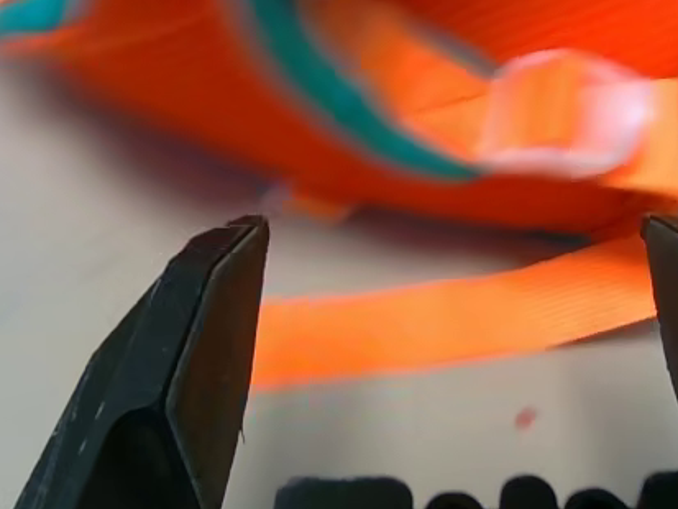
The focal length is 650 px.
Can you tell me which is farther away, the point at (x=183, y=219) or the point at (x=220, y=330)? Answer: The point at (x=183, y=219) is more distant.
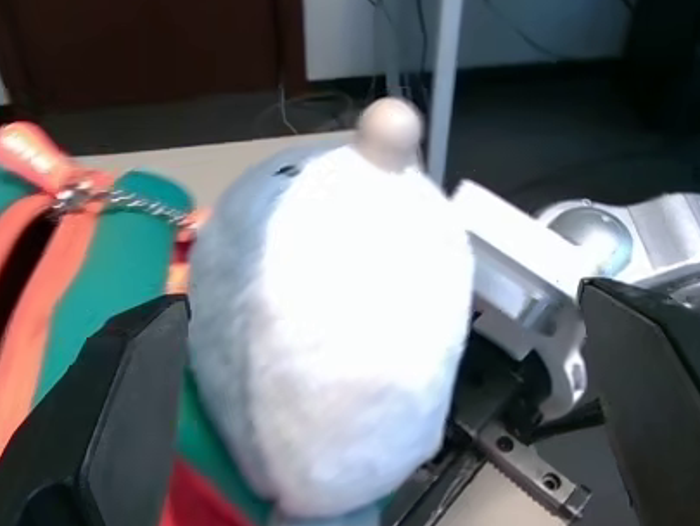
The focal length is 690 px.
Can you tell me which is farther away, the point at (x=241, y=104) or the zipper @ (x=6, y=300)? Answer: The point at (x=241, y=104) is more distant.
